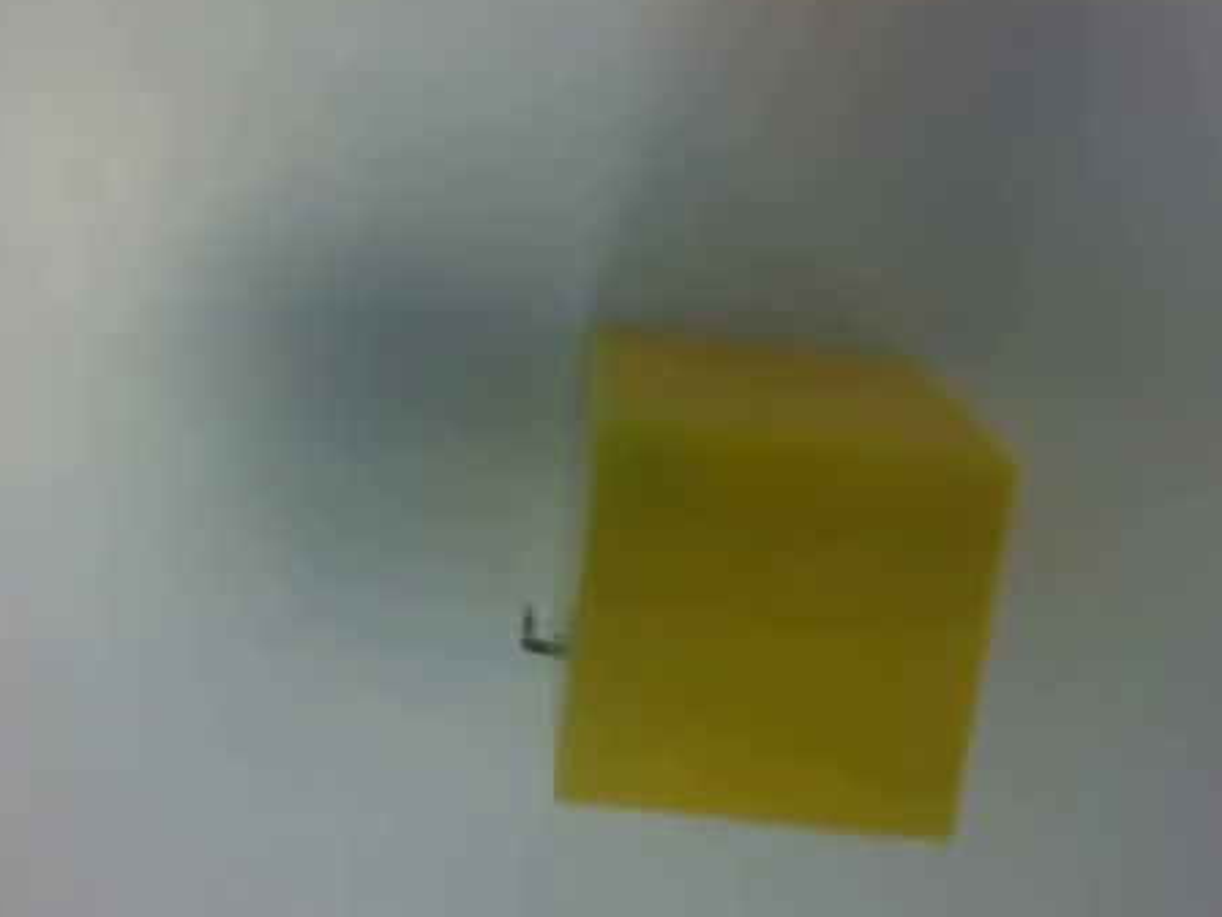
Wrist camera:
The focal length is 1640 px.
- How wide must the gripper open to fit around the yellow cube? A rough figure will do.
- ~4 cm.
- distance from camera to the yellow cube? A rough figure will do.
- ~15 cm.
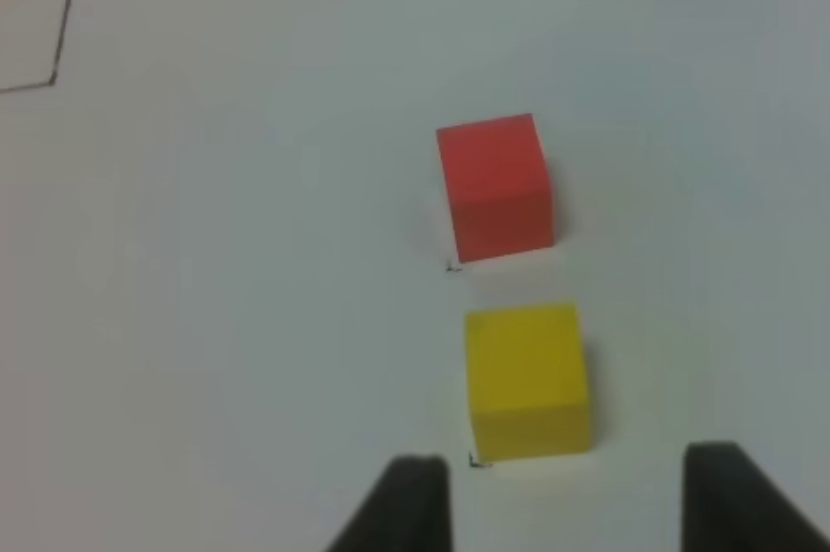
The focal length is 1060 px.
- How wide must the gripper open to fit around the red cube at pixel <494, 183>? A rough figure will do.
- ~4 cm.
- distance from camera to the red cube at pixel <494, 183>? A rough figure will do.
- ~41 cm.
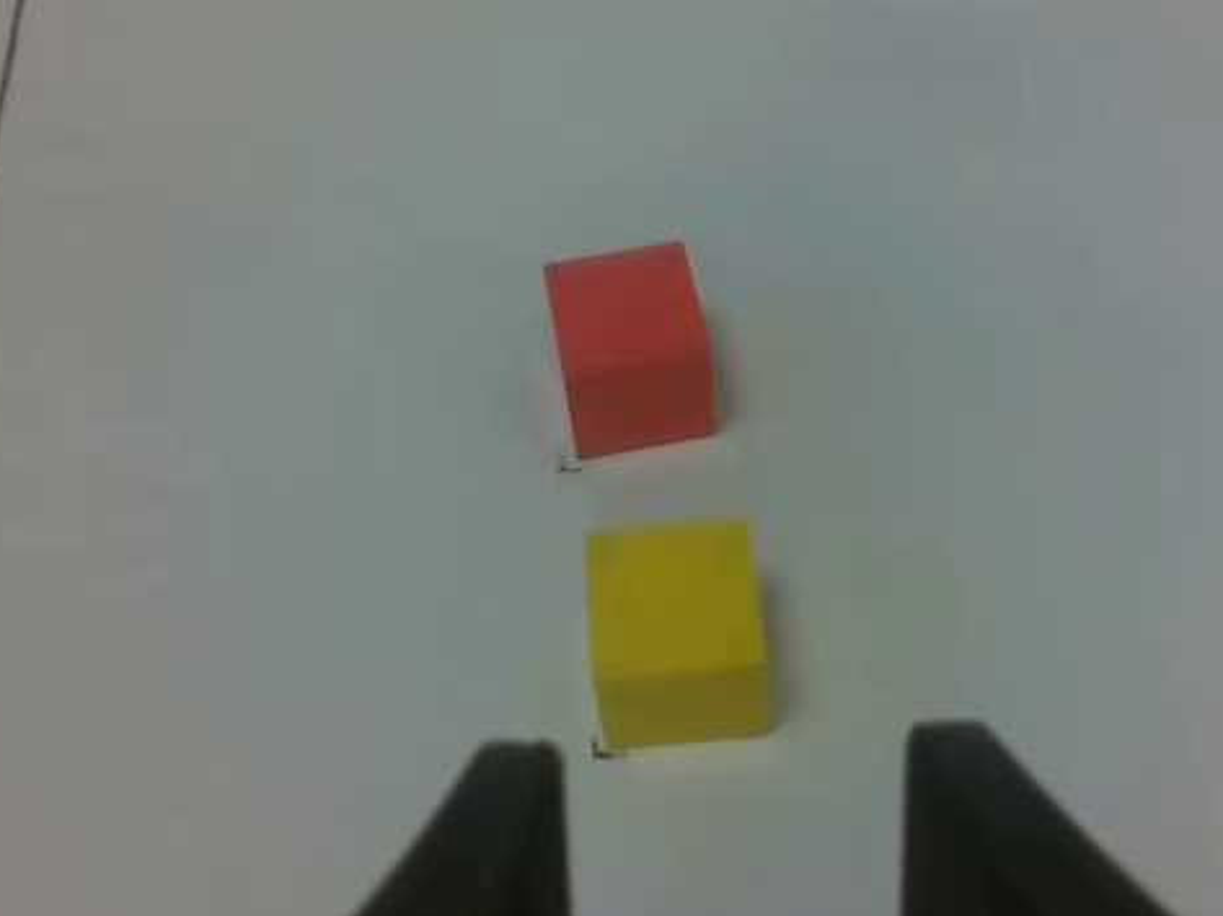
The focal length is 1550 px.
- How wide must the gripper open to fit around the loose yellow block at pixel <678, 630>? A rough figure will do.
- ~4 cm.
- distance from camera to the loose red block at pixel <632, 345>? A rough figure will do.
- ~41 cm.
